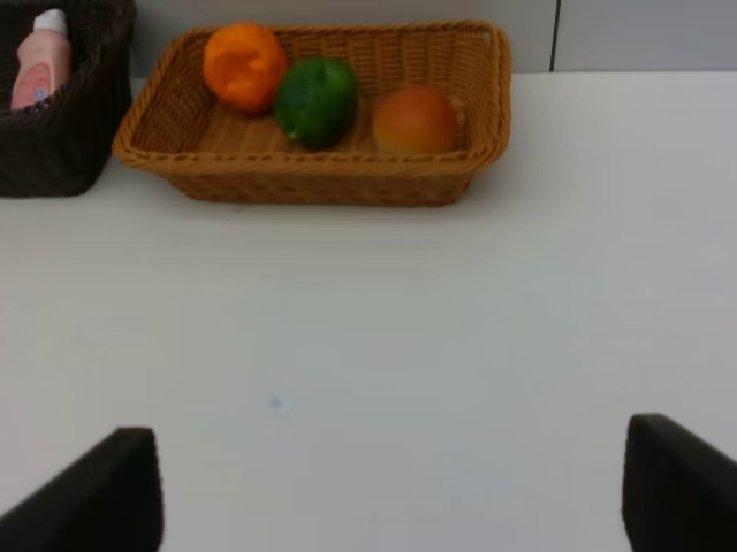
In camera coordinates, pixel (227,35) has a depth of 0.57 m.
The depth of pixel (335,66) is 0.56 m.
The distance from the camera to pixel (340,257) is 0.51 m.
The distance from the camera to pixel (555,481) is 0.38 m.
